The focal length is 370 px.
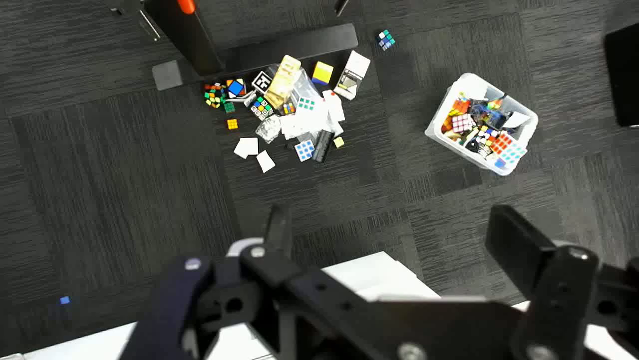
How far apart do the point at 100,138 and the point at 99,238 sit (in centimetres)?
35.3

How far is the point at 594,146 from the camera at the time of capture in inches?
61.25

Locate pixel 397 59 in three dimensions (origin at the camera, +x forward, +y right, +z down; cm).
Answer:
(141.2, 29.3, -46.9)

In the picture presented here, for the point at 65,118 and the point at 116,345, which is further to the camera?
the point at 65,118

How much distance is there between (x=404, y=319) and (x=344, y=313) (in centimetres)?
1.5

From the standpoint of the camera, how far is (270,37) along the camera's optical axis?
4.383ft

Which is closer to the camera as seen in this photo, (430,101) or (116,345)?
(116,345)

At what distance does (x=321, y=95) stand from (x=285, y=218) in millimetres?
1284

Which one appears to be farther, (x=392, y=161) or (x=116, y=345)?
(x=392, y=161)

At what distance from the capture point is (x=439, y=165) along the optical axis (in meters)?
1.463

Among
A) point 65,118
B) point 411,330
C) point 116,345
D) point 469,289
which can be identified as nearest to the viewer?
point 411,330

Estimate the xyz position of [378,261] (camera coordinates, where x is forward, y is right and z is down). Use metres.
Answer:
(1.226, 0.189, 0.267)

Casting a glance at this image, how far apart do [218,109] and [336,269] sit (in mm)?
709

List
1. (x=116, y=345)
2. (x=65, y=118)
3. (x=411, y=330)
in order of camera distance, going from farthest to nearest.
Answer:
(x=65, y=118)
(x=116, y=345)
(x=411, y=330)

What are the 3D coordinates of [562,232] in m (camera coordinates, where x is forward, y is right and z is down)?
(1.544, 1.013, 0.215)

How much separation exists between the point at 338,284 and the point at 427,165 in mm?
1426

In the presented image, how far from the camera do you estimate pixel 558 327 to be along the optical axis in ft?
0.258

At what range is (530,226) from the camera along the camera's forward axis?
0.448 ft

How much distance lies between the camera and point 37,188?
1.260m

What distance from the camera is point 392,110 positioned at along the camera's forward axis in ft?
4.667

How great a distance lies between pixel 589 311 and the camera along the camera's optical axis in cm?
8.7

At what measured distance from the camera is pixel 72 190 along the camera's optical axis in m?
1.275

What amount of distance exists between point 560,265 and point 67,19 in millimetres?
1570
